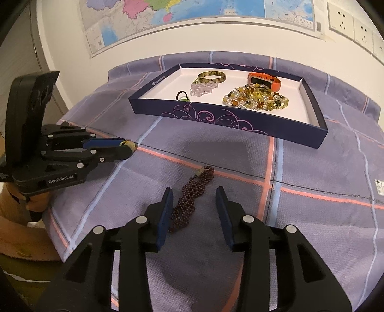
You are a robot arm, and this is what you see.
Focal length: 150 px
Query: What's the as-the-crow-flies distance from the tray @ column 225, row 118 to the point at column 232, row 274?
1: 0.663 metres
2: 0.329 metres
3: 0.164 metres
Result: 3
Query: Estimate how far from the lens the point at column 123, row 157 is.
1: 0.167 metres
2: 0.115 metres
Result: 1
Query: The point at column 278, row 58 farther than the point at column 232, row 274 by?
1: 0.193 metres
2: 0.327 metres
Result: 1
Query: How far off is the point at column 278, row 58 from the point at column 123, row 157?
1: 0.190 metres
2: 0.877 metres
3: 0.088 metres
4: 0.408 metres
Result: 4
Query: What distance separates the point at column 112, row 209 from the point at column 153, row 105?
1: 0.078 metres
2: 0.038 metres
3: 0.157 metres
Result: 3
